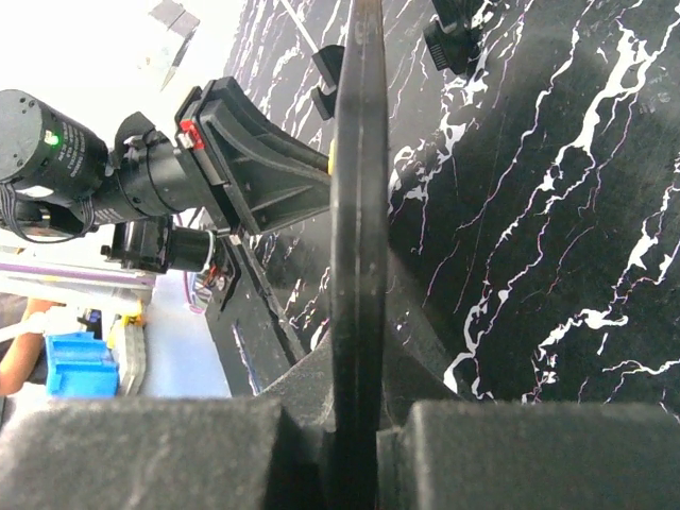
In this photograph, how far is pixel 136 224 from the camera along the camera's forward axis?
59.2 cm

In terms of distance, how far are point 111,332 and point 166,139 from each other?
841 millimetres

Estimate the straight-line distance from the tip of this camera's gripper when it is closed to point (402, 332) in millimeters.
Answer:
194

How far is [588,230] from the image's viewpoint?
23.0 cm

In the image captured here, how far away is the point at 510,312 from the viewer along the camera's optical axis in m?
0.261

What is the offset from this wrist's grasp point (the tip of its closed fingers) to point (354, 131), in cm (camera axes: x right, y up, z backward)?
(0.1, 3.7, 8.3)

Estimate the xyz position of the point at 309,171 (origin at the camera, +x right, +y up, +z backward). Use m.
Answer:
(-0.021, 0.059, -0.330)

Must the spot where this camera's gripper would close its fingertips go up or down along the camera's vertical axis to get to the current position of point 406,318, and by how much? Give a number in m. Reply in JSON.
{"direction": "down", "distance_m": 0.027}

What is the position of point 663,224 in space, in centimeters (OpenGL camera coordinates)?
(14.8, 1.4, -20.1)

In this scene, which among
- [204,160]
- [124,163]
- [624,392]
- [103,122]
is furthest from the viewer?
[103,122]

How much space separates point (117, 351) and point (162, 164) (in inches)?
29.59

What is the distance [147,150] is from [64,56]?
557 mm

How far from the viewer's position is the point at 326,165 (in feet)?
1.134

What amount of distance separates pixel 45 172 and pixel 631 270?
324 mm

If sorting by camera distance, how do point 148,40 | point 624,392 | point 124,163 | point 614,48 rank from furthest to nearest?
point 124,163, point 148,40, point 614,48, point 624,392

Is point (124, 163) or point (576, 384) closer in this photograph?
point (576, 384)

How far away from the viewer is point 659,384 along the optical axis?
0.192 meters

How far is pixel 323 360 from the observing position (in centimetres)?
9.9

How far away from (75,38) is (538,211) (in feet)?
2.513

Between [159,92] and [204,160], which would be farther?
[204,160]

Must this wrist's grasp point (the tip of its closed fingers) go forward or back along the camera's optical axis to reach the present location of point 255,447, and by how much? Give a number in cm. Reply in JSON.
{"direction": "back", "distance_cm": 11.5}

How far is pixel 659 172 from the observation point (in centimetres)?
20.5

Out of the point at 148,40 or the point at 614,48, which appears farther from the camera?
the point at 148,40

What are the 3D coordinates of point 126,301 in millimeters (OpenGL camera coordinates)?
(-442, -97, -984)

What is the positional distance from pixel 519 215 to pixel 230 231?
0.198 m

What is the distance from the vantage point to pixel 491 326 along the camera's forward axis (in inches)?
10.64

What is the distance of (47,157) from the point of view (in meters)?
0.276
